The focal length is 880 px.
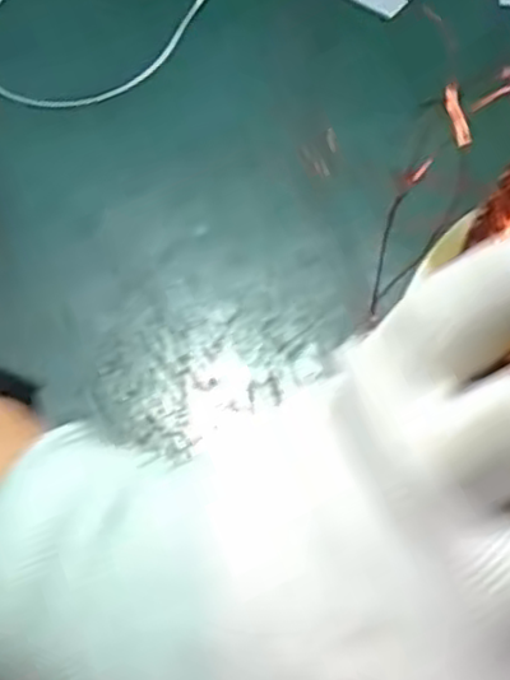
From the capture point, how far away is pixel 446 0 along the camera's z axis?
49.7 cm

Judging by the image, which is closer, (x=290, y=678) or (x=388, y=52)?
(x=290, y=678)

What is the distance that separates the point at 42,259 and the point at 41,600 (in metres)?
0.239

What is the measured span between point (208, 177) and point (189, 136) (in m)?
0.030

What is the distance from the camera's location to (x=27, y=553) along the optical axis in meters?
0.210

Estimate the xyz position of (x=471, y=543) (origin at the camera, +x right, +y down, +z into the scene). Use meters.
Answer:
(0.037, 0.034, 0.157)

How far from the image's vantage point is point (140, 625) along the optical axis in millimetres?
193

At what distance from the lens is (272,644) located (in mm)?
176

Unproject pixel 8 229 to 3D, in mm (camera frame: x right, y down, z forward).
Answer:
(-119, -54, 428)

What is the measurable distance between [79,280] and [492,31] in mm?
276

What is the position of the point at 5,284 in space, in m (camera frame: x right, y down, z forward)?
(-0.116, -0.027, 0.415)

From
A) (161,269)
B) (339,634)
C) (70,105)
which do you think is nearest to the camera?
(339,634)

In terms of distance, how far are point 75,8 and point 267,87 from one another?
12.8cm

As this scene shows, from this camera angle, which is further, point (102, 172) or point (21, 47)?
point (21, 47)

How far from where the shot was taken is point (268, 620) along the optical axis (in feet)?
0.584

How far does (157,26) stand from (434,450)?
392 mm

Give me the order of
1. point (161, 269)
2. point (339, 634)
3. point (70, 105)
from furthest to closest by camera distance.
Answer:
point (70, 105) → point (161, 269) → point (339, 634)

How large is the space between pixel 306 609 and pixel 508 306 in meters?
0.068

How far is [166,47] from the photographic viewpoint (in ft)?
1.575

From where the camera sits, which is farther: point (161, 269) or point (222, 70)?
point (222, 70)

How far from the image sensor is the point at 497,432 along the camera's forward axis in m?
0.152

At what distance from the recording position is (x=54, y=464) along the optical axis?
0.224 metres

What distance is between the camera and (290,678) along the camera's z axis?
0.172 meters
